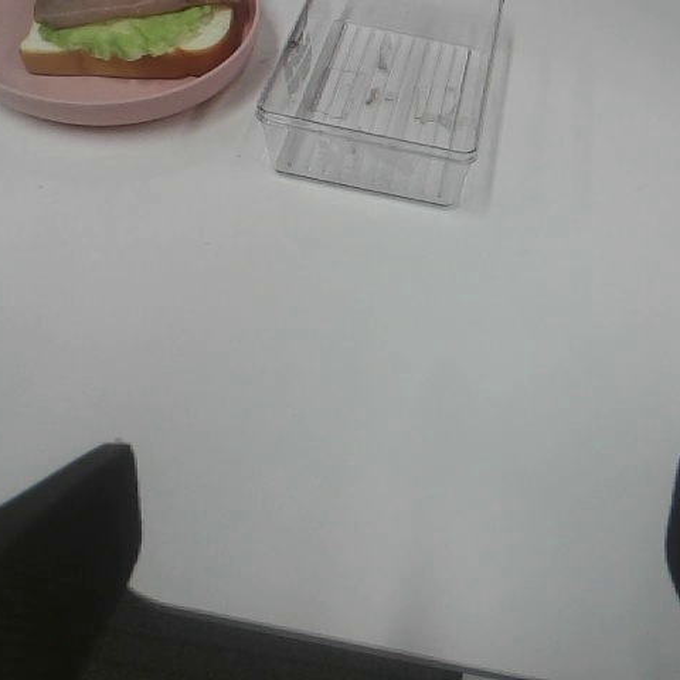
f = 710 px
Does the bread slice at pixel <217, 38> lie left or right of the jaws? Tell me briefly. Going by the photo, left.
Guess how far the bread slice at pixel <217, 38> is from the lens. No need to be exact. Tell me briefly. Maybe 48 cm.
